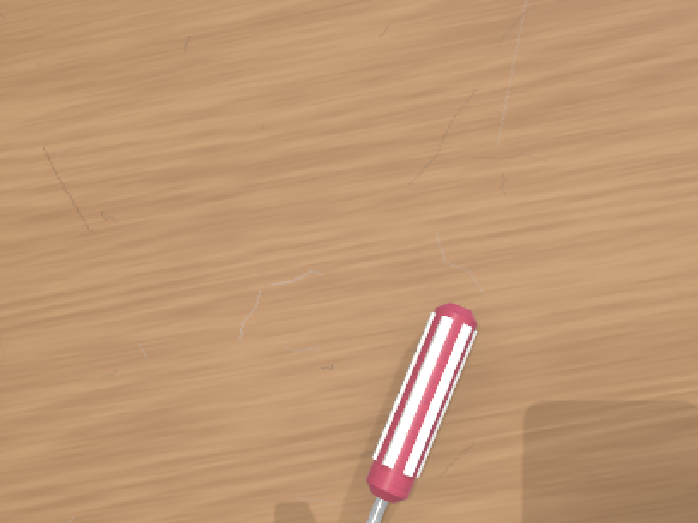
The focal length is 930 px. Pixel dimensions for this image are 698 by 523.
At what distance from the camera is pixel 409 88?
0.323 m

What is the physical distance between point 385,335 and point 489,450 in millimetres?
49

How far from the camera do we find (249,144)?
32.3 centimetres

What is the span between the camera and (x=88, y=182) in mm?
324

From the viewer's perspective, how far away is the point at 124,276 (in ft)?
1.045

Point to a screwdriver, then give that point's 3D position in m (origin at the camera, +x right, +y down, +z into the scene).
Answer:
(412,426), at (0.019, 0.051, 0.293)

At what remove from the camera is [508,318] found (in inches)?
12.24

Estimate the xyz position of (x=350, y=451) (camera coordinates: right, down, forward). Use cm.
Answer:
(0.0, 6.2, 30.8)

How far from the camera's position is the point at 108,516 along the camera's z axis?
30.8cm

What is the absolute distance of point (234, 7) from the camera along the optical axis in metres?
0.329

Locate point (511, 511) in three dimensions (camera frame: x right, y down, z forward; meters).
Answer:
(0.051, 0.079, 0.303)

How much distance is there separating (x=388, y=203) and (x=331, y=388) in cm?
6.5

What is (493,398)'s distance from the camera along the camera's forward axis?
12.12 inches
